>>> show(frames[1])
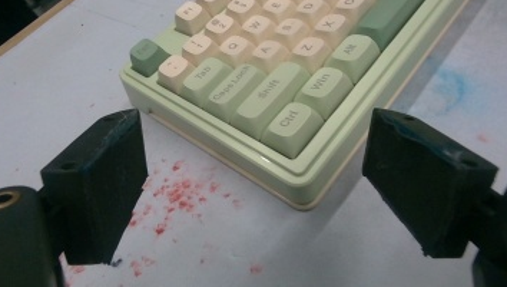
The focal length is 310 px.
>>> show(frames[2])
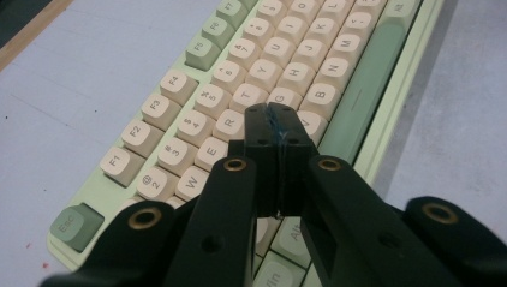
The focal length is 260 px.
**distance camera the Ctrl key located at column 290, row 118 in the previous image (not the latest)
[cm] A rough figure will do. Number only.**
13

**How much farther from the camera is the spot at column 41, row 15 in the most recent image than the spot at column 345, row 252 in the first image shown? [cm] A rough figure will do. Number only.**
23

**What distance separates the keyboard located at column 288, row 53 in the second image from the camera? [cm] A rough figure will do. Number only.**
16

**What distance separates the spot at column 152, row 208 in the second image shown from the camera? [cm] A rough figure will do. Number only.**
6

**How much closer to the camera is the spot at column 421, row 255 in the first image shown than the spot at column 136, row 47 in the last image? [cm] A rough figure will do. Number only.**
13

